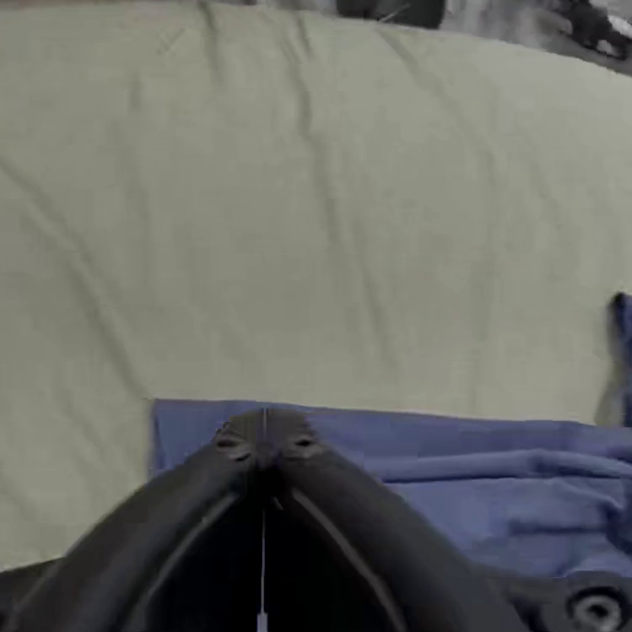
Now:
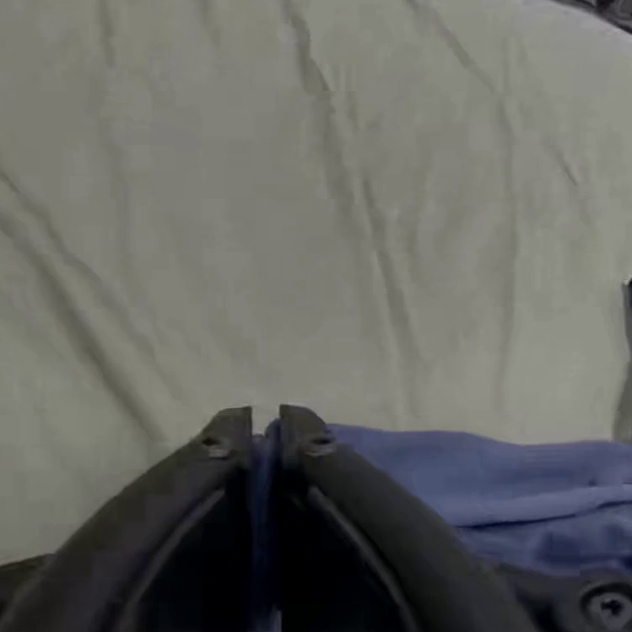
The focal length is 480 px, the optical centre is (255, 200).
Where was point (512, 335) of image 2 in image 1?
[489, 346]
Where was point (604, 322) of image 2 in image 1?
[585, 339]
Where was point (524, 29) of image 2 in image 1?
[520, 82]
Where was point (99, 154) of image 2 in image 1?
[126, 194]
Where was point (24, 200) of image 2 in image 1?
[62, 228]
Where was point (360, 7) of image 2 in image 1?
[361, 70]
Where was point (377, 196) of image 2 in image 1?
[365, 229]
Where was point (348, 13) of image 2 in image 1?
[350, 75]
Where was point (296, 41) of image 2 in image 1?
[300, 102]
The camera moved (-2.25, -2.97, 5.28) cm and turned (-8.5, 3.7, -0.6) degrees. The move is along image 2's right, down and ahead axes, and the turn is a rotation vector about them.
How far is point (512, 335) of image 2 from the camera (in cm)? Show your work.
In image 1: (489, 346)
Lens distortion: too large to triangulate
Depth by eye ≈ 27.8 cm
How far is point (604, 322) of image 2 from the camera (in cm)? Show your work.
In image 1: (585, 339)
Lens distortion: too large to triangulate
Depth by eye ≈ 29.8 cm
